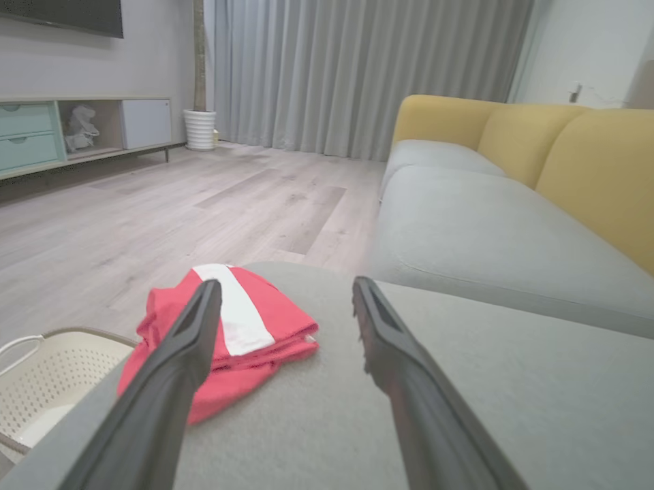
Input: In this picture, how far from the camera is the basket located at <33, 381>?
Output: roughly 22.1in
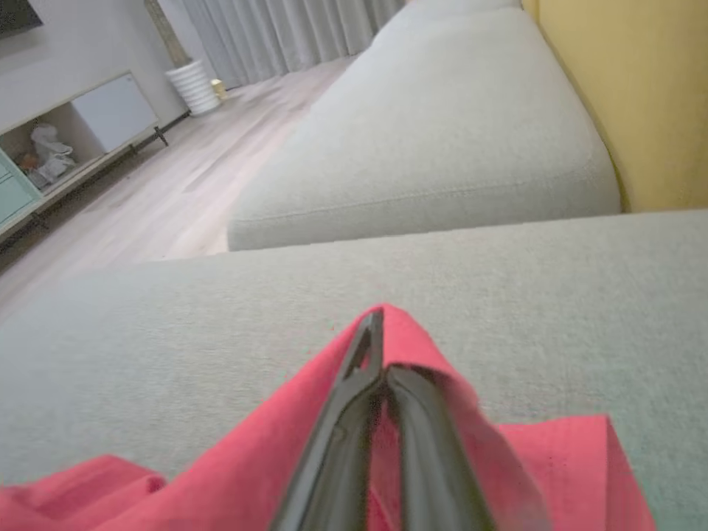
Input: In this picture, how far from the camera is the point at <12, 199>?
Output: roughly 74.6in
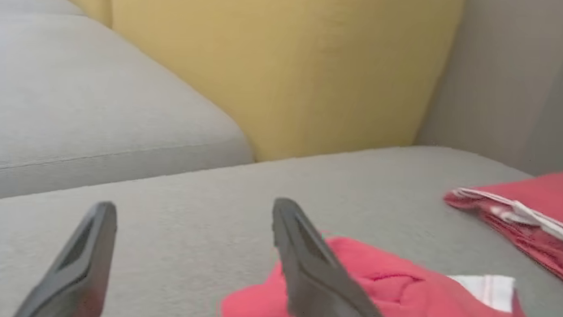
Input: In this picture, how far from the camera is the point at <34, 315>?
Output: roughly 2.4in
